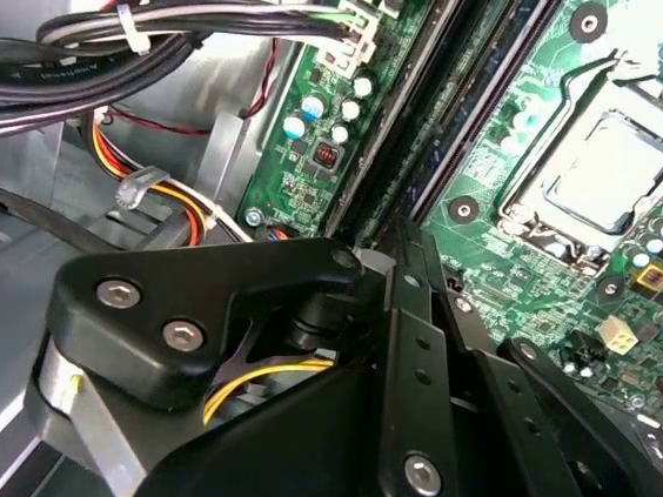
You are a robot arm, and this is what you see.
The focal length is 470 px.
If the robot kept only the left half of the image, would the processor socket still be visible?
Options: yes | no
Answer:
no
Stitching this image onto the left end of a panorama, would the processor socket sit nearer the stitch line than the far edge?
Options: no | yes
Answer:
yes
Turned upside down by a half turn, would the image show the motherboard at (589, 222) in its left half?
Options: no | yes
Answer:
yes
